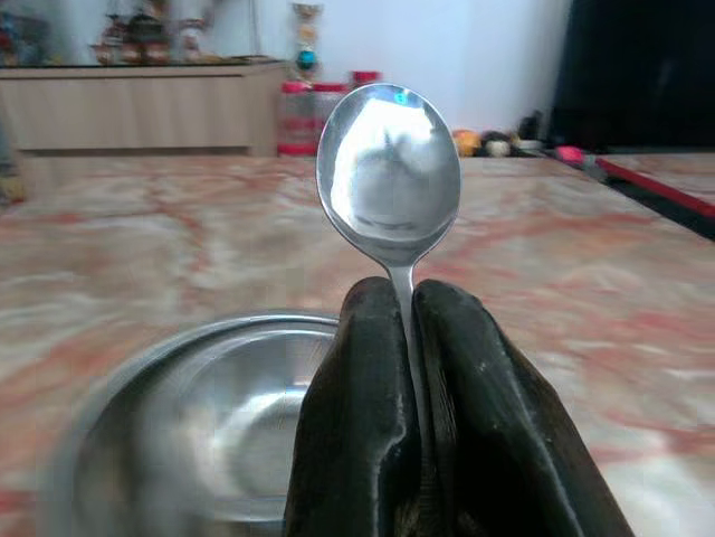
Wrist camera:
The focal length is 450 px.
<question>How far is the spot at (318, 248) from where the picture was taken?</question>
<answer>I'd say 0.484 metres.</answer>
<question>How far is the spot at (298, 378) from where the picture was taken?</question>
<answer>I'd say 0.251 metres.</answer>
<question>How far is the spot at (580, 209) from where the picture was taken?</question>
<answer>I'd say 0.610 metres.</answer>
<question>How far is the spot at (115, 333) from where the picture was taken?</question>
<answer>I'd say 0.339 metres.</answer>
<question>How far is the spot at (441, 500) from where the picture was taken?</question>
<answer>I'd say 0.067 metres.</answer>
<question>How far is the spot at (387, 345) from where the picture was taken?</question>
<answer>I'd say 0.070 metres.</answer>
